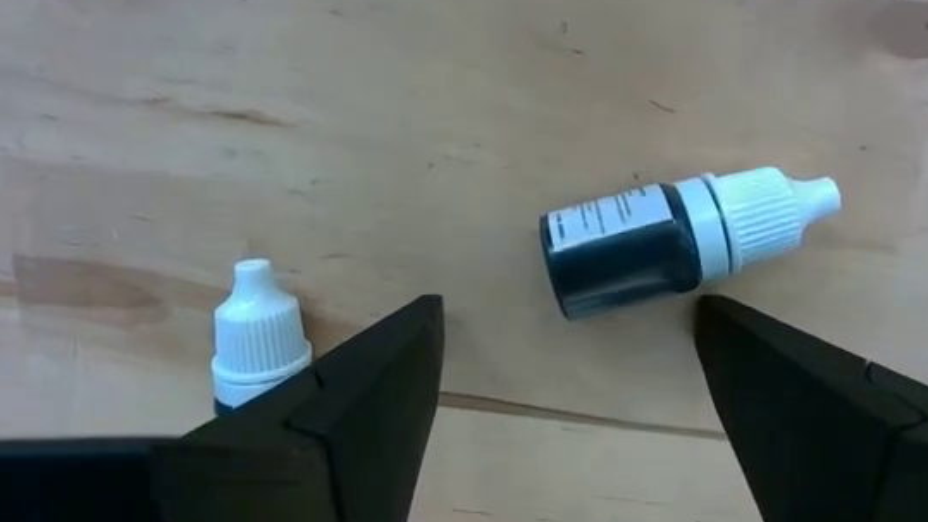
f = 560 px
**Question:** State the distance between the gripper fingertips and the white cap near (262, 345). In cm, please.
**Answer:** 5.9 cm

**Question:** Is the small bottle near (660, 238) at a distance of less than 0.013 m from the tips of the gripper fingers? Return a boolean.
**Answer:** False

